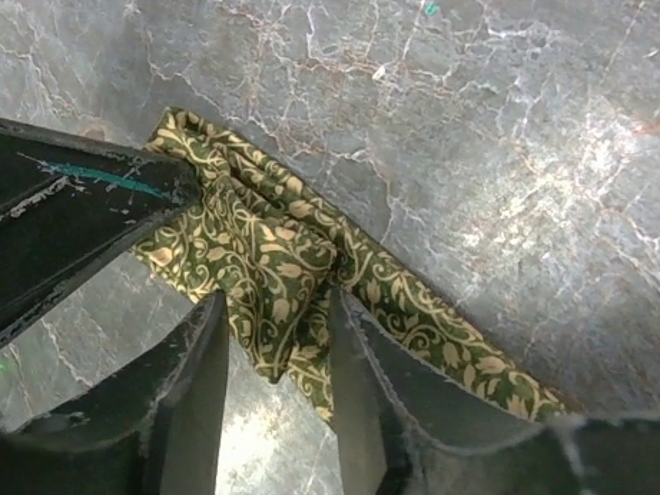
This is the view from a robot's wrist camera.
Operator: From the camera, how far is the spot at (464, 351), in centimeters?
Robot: It's roughly 13.5 centimeters from the lens.
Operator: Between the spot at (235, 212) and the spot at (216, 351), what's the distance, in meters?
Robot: Estimated: 0.053 meters.
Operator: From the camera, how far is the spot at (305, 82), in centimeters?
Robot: Depth: 16.3 centimeters.
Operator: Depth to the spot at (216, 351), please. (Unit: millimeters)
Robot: Close to 117 millimeters.
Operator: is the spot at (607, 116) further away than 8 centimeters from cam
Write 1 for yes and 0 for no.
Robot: 1
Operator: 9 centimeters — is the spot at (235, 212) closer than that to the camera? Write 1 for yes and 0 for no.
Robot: 0
